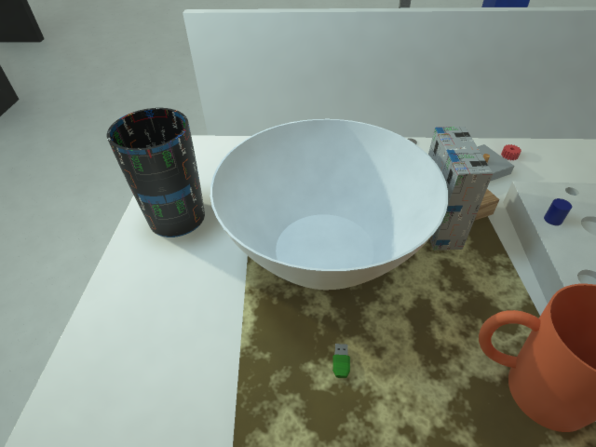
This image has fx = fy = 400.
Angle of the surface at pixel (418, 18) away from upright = 0 deg
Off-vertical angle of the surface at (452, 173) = 1 deg
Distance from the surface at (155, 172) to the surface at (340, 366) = 10.7in
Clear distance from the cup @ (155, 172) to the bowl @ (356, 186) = 1.6in
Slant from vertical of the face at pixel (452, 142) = 90 deg
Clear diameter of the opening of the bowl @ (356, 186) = 9.1in
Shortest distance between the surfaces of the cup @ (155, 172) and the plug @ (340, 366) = 9.2in
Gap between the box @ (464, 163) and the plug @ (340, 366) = 6.5in
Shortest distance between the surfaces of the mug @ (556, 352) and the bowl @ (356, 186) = 3.1in
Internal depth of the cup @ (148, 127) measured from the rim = 5.1in
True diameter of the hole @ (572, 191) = 0.6in
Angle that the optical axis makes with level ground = 45 deg
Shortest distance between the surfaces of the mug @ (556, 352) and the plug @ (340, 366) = 4.5in
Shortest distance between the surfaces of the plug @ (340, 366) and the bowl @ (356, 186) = 2.0in
